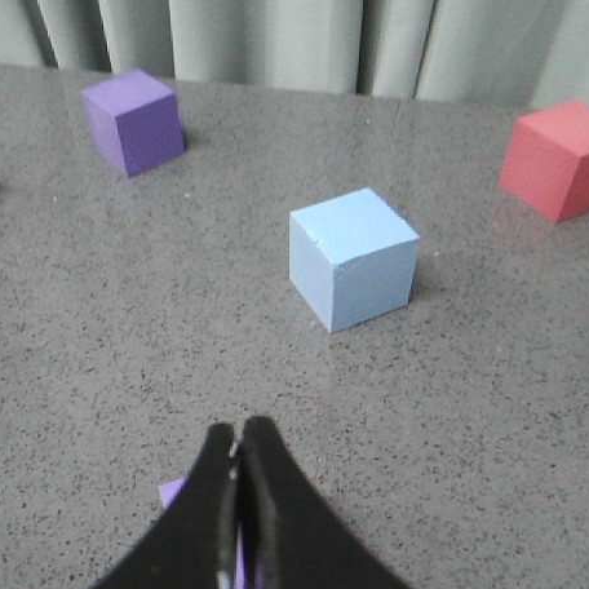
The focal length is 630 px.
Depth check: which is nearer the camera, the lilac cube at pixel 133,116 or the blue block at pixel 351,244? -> blue block
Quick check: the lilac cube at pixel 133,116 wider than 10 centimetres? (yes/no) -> No.
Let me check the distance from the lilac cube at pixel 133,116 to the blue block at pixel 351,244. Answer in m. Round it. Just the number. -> 0.24
